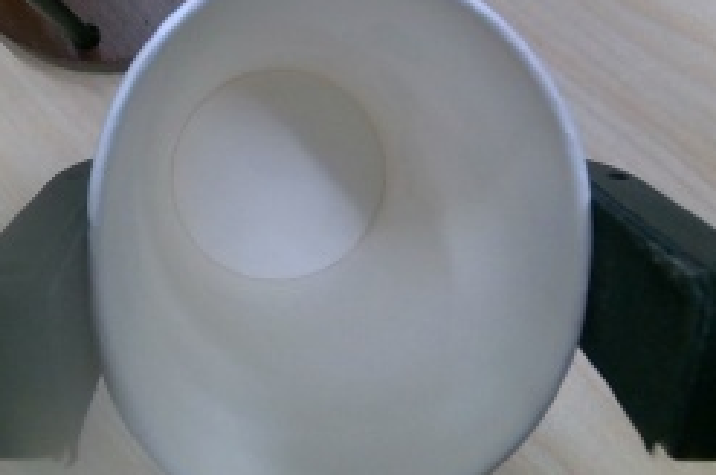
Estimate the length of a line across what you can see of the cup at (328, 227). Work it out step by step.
Real size ≈ 6.3 cm
Endpoints: (94, 227), (589, 227)
Apparent size = 589 − 94 = 495 px
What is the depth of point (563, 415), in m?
0.181
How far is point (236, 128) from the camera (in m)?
0.144
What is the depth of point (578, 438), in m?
0.179
